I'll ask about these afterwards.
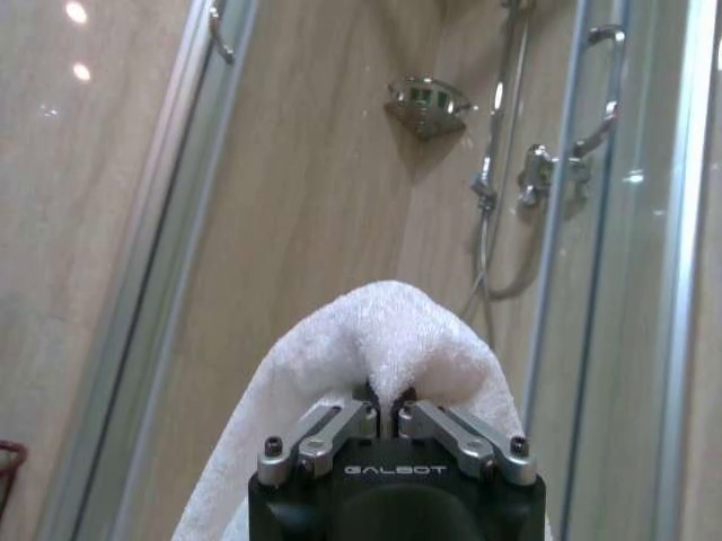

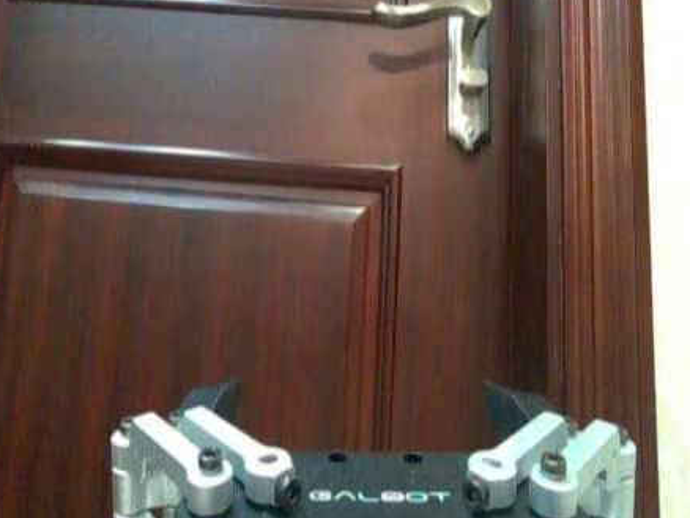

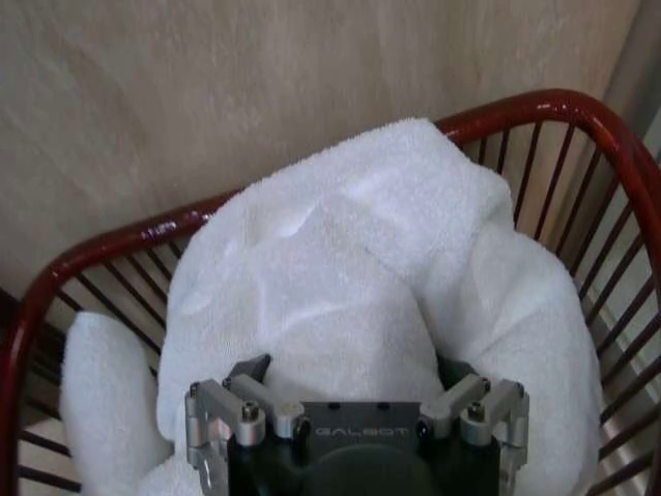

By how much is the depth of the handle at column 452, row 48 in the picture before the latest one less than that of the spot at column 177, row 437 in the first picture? 0.104 metres.
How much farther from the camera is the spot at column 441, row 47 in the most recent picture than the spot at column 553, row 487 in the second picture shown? 0.105 metres.
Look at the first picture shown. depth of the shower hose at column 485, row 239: 0.824 metres.
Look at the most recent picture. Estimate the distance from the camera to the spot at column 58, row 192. 0.241 metres.
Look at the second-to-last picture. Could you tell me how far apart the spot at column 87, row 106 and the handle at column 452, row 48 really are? 0.404 metres.
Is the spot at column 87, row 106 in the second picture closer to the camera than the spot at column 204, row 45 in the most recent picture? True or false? False.
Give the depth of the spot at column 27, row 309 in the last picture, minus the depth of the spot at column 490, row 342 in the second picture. -0.300 metres.
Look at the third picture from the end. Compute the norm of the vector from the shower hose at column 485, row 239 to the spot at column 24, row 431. 0.932 metres.
